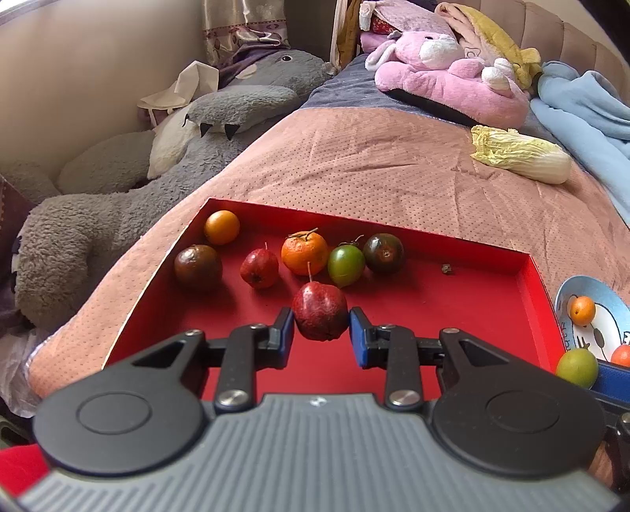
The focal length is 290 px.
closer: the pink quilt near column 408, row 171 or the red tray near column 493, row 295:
red tray
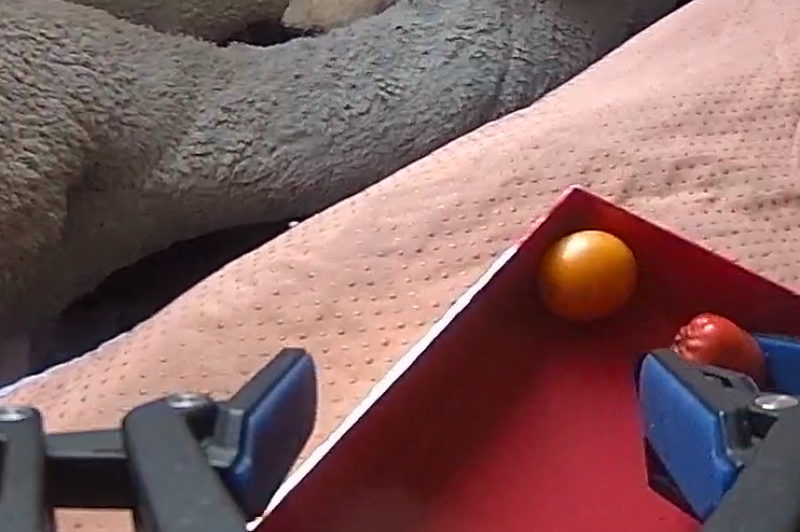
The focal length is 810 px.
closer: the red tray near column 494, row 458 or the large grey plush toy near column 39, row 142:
red tray
